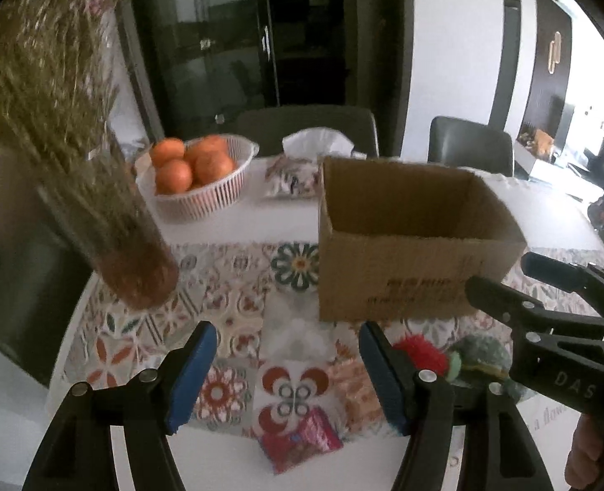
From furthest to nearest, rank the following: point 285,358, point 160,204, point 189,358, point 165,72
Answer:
point 165,72
point 160,204
point 285,358
point 189,358

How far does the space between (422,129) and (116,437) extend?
69.11 inches

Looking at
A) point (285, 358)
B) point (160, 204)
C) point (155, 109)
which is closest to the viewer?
point (285, 358)

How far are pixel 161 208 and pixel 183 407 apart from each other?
46.1 centimetres

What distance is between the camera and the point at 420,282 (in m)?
0.25

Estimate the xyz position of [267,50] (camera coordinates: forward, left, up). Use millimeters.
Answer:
(1098, 168, 1068)

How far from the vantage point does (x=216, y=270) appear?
38.9cm

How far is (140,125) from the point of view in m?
1.27

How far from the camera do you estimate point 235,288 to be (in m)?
0.37

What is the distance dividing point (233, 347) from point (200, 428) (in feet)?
0.38

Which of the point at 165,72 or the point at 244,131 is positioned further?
the point at 165,72

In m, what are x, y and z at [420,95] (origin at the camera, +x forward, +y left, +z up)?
(1.159, -0.672, 0.846)

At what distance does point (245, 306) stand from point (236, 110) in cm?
141.7

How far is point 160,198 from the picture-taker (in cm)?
40.8

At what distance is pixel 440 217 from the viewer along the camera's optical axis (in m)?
0.36

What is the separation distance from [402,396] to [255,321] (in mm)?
283

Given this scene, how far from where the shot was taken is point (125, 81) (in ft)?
3.38

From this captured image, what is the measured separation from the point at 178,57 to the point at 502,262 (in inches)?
66.89

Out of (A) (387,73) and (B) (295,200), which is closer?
(B) (295,200)

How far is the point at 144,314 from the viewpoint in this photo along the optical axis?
33.3cm

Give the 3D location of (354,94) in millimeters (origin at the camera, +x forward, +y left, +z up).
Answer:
(1402, -339, 954)

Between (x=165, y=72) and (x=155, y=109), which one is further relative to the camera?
(x=155, y=109)

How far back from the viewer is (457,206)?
13.46 inches
